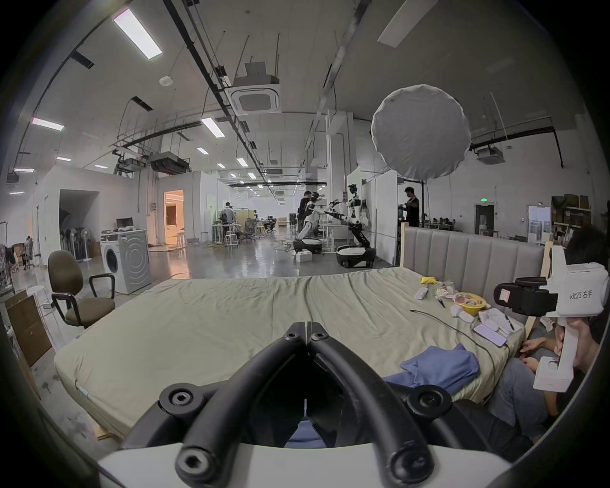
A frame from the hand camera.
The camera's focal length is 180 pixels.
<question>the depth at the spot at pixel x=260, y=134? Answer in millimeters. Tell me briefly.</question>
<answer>The camera is separated from the spot at pixel x=260, y=134 by 6985 mm.</answer>
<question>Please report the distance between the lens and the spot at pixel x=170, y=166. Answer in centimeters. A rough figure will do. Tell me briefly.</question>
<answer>From the viewpoint of this photo, the spot at pixel x=170, y=166 is 524 cm away.</answer>
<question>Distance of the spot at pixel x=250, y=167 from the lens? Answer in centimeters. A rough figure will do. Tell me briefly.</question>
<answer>The camera is separated from the spot at pixel x=250, y=167 by 739 cm.</answer>
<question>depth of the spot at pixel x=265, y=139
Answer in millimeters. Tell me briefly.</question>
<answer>The range from the camera to the spot at pixel x=265, y=139 is 7351 mm.</answer>
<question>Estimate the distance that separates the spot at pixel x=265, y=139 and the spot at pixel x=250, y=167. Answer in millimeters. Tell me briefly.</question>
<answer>From the spot at pixel x=265, y=139 to the spot at pixel x=250, y=167 it is 1533 mm.</answer>
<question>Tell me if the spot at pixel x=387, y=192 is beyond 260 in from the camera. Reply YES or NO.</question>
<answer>NO</answer>
